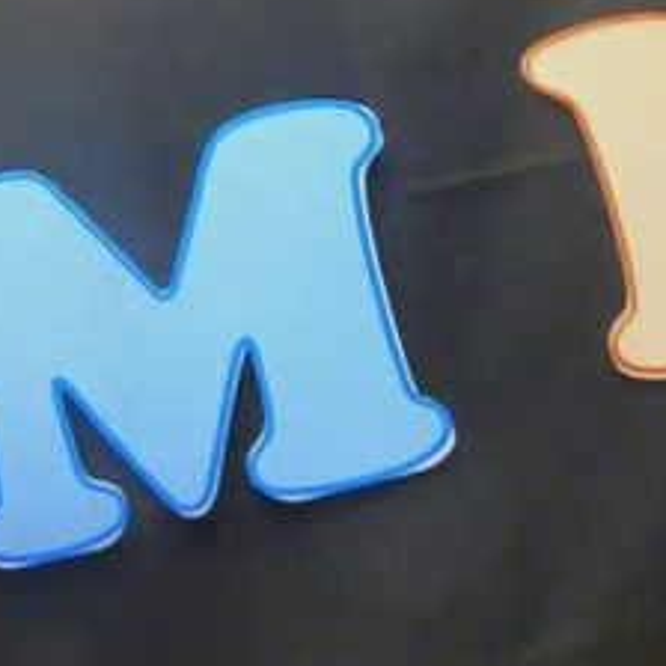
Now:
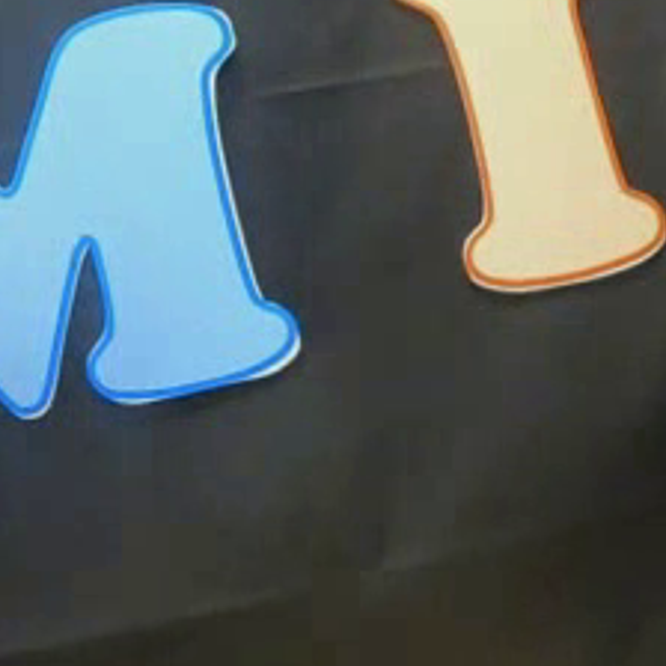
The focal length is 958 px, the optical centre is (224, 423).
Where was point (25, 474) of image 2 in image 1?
[187, 569]
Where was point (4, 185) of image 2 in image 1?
[162, 287]
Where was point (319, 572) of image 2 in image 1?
[477, 655]
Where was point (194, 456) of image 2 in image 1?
[354, 548]
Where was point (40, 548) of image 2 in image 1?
[205, 638]
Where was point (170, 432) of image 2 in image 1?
[331, 526]
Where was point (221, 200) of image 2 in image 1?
[375, 298]
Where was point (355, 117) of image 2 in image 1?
[500, 209]
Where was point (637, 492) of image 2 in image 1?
out of view
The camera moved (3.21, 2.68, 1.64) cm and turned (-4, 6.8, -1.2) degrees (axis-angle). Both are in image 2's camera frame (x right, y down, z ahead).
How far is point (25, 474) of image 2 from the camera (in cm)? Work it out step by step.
In image 1: (187, 569)
Lens distortion: too large to triangulate
Depth by eye: about 63.4 cm
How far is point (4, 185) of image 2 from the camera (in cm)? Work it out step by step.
In image 1: (162, 287)
Lens distortion: too large to triangulate
Depth by eye: about 59.5 cm
